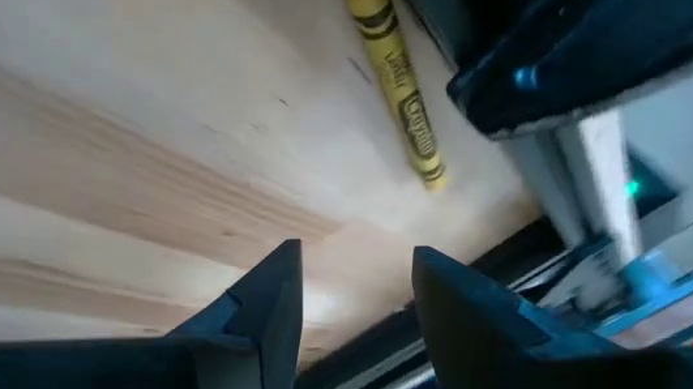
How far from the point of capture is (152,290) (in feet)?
0.47

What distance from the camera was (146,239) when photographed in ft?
0.40

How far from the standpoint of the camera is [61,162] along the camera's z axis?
0.304 ft

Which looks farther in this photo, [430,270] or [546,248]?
[546,248]

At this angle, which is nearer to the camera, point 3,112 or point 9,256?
point 3,112

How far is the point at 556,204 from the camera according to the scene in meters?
0.16

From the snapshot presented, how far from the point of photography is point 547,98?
0.09 meters

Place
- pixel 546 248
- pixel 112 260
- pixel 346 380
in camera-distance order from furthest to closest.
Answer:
pixel 346 380, pixel 546 248, pixel 112 260

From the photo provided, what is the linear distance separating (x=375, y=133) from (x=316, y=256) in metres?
0.06

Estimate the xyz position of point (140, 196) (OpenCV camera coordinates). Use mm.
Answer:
(-54, 1, 109)

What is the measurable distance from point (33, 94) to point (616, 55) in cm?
11.1

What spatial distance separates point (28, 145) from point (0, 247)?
0.04 meters

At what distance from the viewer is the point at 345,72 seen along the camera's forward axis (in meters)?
0.10

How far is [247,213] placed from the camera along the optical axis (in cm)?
13.1

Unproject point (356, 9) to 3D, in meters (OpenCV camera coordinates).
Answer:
(0.002, -0.039, 0.089)

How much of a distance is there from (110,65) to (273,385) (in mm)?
68

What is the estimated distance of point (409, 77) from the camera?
0.11 metres
